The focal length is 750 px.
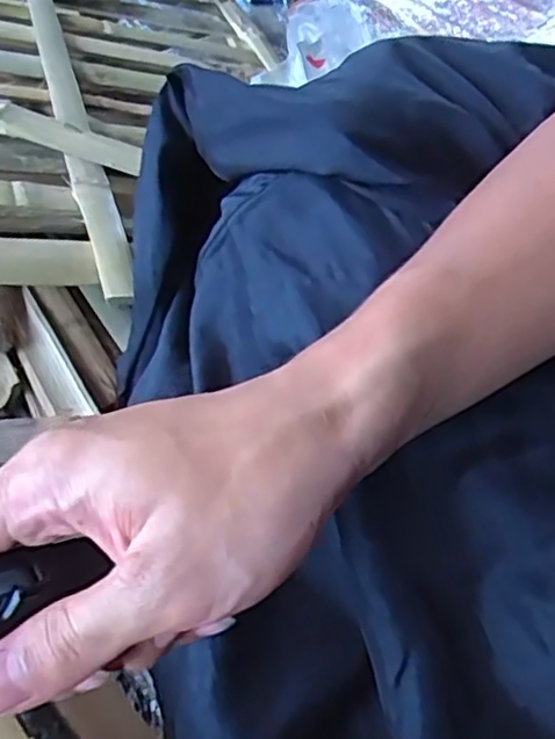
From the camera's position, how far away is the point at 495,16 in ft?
2.75

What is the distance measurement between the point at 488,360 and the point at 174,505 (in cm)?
12.4

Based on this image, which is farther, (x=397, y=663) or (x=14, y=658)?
(x=397, y=663)

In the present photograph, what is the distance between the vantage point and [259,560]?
213 millimetres

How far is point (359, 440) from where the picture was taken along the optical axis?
0.23 m

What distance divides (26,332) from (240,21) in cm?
44.0

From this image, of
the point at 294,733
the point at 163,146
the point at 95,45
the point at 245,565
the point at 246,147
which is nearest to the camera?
the point at 245,565

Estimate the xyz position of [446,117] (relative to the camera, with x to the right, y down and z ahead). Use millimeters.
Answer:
(78, -117, 334)

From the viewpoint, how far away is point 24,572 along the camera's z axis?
0.739 feet

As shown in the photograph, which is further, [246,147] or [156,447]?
[246,147]

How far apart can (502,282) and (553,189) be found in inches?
2.01

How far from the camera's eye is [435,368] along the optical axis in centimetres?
24.6

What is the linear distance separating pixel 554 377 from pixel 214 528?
0.534ft

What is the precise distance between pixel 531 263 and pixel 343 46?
48.6 centimetres

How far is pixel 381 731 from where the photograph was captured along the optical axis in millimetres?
322

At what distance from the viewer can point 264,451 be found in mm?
218

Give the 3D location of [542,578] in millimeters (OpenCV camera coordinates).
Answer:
(101, 77, 298)

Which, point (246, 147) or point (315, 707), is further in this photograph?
point (246, 147)

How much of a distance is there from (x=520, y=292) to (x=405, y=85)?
0.14 meters

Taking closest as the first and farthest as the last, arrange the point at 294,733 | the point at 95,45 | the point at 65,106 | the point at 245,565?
1. the point at 245,565
2. the point at 294,733
3. the point at 65,106
4. the point at 95,45

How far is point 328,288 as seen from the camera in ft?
1.06

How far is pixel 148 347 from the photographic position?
38.9 cm

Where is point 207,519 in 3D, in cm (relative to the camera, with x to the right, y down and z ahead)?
(-1.8, 3.9, 21.0)
